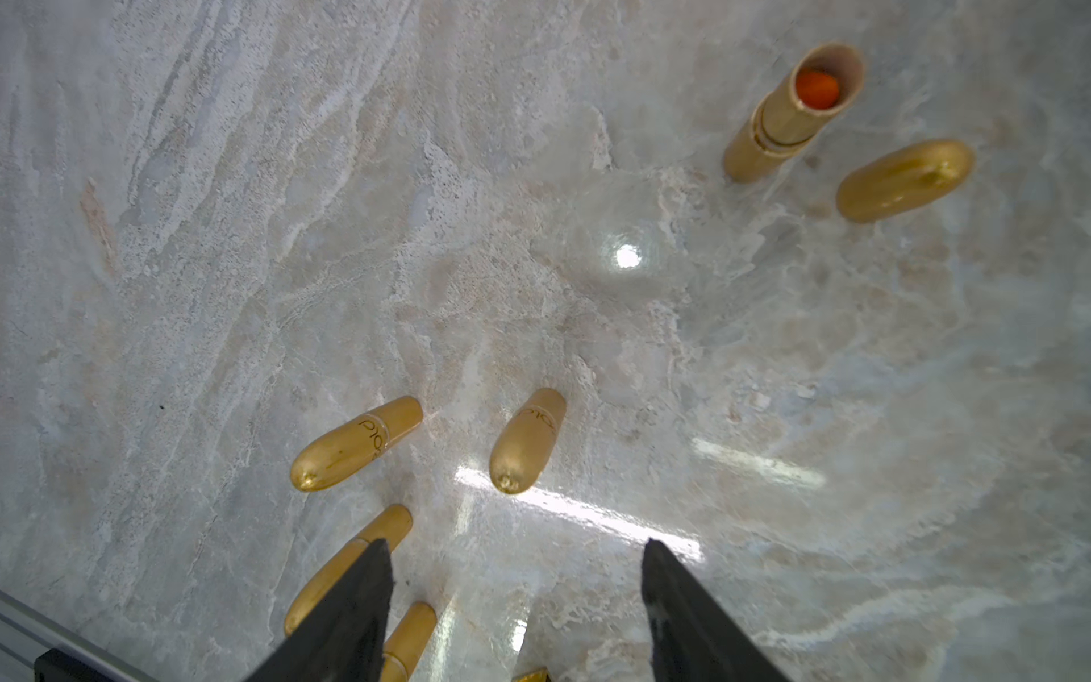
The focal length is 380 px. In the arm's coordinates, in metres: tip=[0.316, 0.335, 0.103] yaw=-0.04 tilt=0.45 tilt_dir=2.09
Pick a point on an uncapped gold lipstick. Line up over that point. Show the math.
Uncapped gold lipstick: pixel (791, 112)
Where the gripper would land: (571, 437)
Error right in the picture ≈ 0.066 m
Error up in the picture ≈ 0.108 m
Picture right, in the arm's axes = (cos(yaw), sin(yaw)) = (cos(-0.04), sin(-0.04)) = (0.999, -0.040)
Picture up, in the arm's axes = (-sin(yaw), cos(yaw)) = (0.040, 0.999)
Move = error right × picture right + error up × picture up = 0.066 × (0.999, -0.040) + 0.108 × (0.040, 0.999) = (0.070, 0.105) m
New position = tip + move = (0.316, 0.335) + (0.070, 0.105) = (0.386, 0.440) m
Length of the move = √(0.070² + 0.105²) = 0.126 m
Lined up before moving (within 0.02 m)? 0.126 ≥ 0.02, so no
